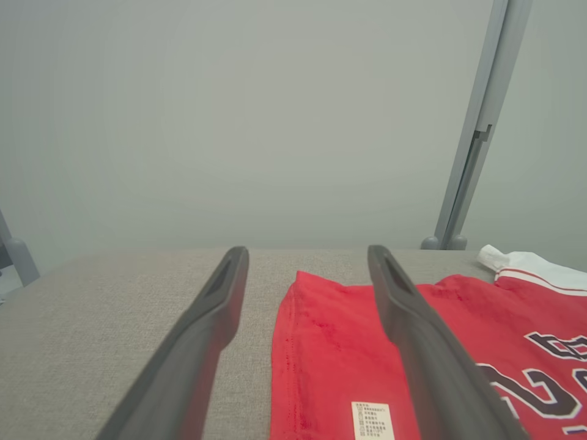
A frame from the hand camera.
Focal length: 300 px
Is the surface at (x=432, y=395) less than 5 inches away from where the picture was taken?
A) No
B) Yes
B)
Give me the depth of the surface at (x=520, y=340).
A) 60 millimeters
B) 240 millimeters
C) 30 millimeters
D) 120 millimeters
B)
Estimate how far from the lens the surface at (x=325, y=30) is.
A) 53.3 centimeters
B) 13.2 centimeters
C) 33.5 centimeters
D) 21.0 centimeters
A)
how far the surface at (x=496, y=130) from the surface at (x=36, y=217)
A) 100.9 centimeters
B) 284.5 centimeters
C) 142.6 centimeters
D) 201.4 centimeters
A)
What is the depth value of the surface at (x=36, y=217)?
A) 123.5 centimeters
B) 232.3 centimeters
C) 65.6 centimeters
C)
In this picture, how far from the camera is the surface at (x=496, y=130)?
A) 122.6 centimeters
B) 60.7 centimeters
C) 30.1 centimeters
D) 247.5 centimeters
B)
